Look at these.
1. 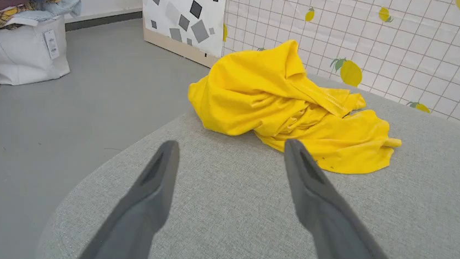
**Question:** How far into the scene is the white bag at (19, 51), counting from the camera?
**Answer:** Around 96.9 centimetres.

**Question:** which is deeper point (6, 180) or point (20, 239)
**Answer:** I'd go with point (6, 180).

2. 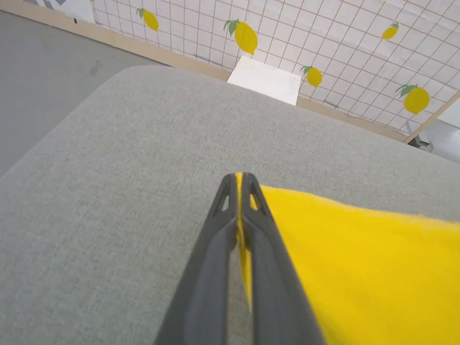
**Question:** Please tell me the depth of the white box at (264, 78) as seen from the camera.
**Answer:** The camera is 74.2 centimetres from the white box at (264, 78).

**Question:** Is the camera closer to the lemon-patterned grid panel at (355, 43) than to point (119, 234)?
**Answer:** No.

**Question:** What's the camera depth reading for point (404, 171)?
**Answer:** Point (404, 171) sits about 29.3 centimetres away.

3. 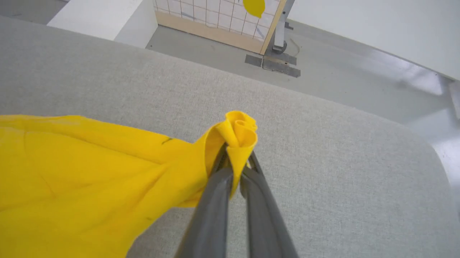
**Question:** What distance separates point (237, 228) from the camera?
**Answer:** 17.5 centimetres, roughly.

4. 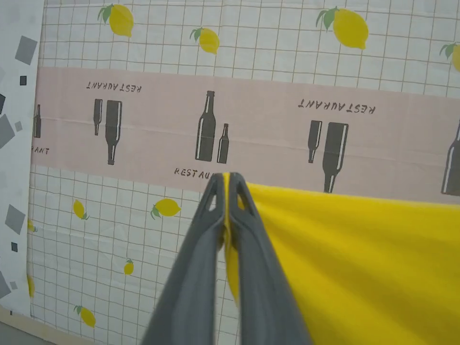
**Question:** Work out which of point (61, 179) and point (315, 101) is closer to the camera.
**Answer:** Pretty sure it's point (315, 101).

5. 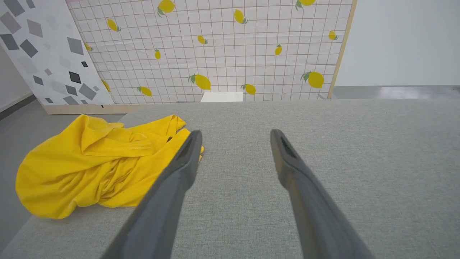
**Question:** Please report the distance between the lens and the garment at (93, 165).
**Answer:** It's about 21.2 centimetres away.

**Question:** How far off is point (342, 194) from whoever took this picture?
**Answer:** I'd estimate 21.8 centimetres.

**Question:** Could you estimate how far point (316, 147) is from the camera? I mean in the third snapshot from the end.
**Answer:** Its depth is about 24.1 centimetres.

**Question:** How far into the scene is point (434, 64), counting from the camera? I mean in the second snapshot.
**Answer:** Its depth is about 63.7 centimetres.

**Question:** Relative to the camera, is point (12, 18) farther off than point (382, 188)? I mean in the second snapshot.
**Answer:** Yes.

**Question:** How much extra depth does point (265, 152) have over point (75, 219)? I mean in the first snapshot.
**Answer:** The gap is 6.0 centimetres.

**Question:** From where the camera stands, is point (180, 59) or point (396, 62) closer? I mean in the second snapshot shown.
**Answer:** Point (396, 62) is closer.

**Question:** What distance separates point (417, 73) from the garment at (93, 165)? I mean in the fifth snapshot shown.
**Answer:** It's about 157.1 centimetres.

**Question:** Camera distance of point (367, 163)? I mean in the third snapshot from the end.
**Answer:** Its depth is about 24.8 centimetres.

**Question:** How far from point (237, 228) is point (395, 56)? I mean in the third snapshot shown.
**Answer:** roughly 112.8 centimetres

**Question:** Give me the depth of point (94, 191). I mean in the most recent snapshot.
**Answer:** 20.5 centimetres or so.

